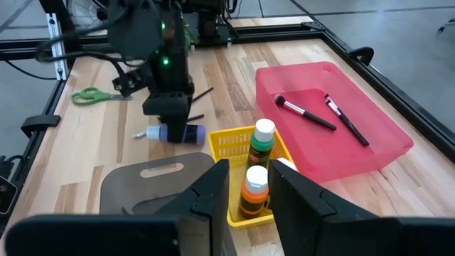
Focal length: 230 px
Operator: Given that the red tray @ (330,156) won't move, must the white cap @ (257,181) go left or right to reach it?
[1] left
[2] right
Robot: 2
Operator: to bring the white cap @ (257,181) to the red tray @ (330,156), closer to camera or farther from camera?
[1] closer
[2] farther
Robot: 2
Operator: Hey, if someone wanted to slide the bottle @ (261,144) so it lines up with the gripper, would they push it right or left in the photo?
[1] right
[2] left
Robot: 2
Operator: Hey, if I want the gripper to line up with the white cap @ (257,181), should it head down or up in the picture?
[1] up
[2] down
Robot: 2
